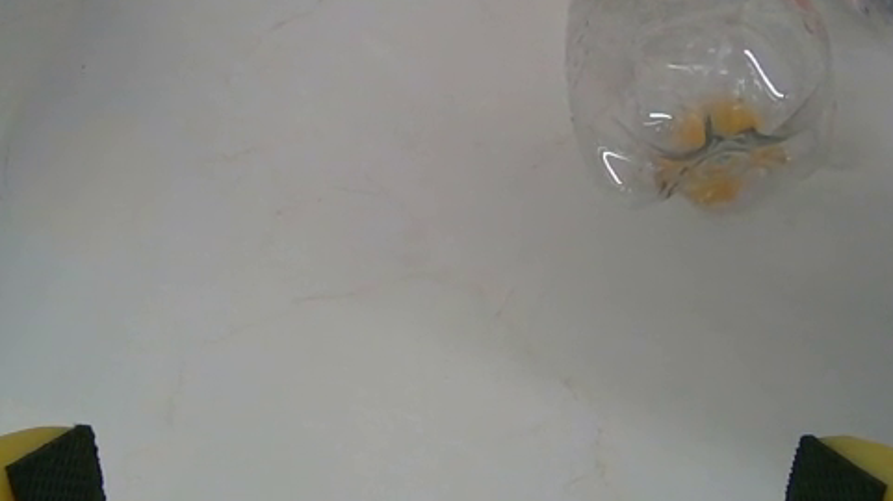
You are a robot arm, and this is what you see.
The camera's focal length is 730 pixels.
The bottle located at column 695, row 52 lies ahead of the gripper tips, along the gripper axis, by 11.5 cm.
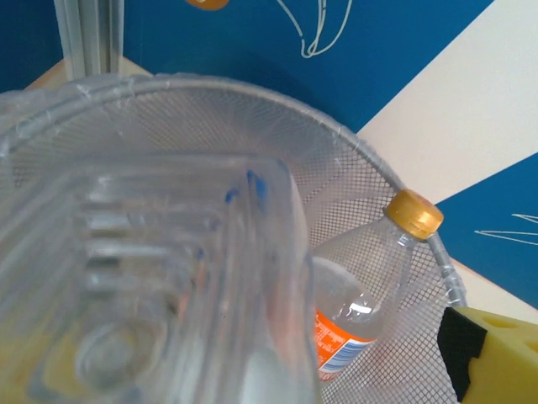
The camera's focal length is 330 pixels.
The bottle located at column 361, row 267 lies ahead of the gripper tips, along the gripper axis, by 10.4 cm.
